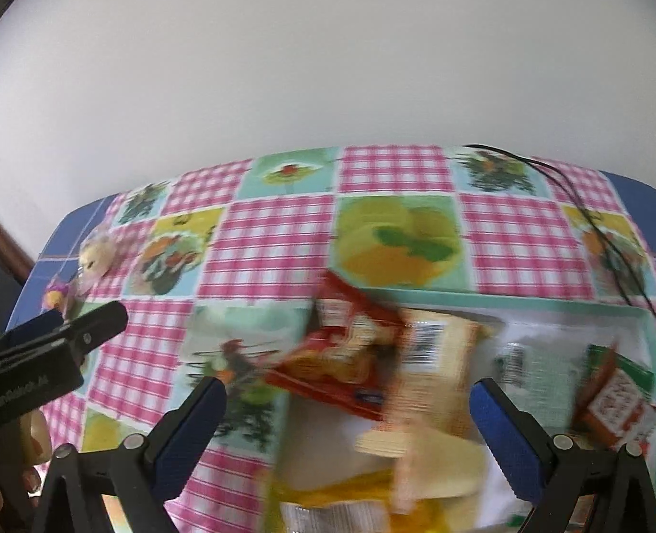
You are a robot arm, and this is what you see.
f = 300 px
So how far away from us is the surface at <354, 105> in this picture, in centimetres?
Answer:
Roughly 32.5cm
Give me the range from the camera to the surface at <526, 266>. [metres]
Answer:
Roughly 0.211m
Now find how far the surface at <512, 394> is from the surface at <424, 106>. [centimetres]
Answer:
Roughly 32.5cm
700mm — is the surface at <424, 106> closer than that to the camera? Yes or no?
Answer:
Yes
